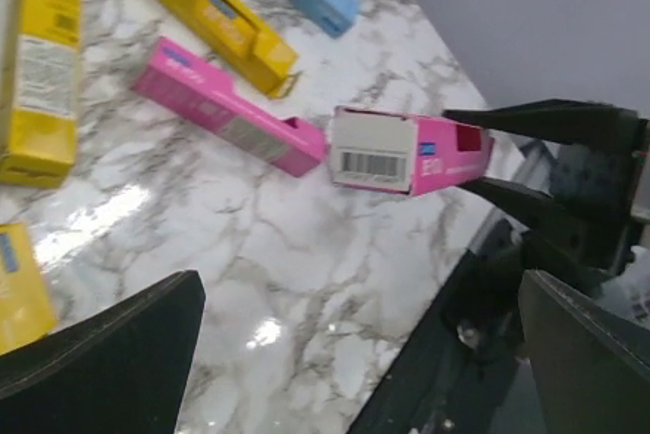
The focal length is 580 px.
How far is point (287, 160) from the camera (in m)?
0.504
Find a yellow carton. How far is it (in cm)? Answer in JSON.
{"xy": [36, 154], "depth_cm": 34.2}
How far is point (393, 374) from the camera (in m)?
0.513
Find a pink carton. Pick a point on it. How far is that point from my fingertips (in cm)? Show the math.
Where the fingertips would meet: pixel (355, 280), depth ≈ 14.9 cm
Pink carton: pixel (176, 80), depth ≈ 43.1 cm
Forward = object depth - fingertip depth = 43.1 - 14.9 = 28.2 cm
Right of the fingertips ≈ -14.5 cm
Down from the fingertips ≈ -11.3 cm
Distance = √(forward² + right² + down²) = √(28.2² + (-14.5)² + (-11.3)²) = 33.7 cm
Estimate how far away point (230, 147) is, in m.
0.487
